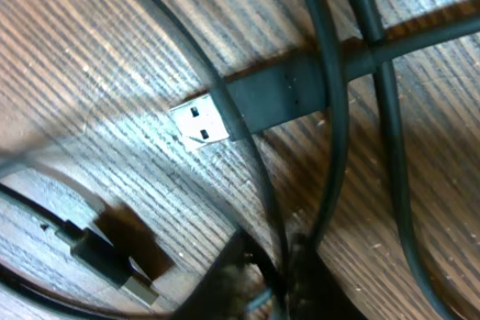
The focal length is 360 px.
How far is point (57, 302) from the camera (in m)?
0.132
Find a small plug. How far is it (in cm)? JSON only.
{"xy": [93, 252], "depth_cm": 10.6}
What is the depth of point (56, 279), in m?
0.127
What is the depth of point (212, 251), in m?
0.111
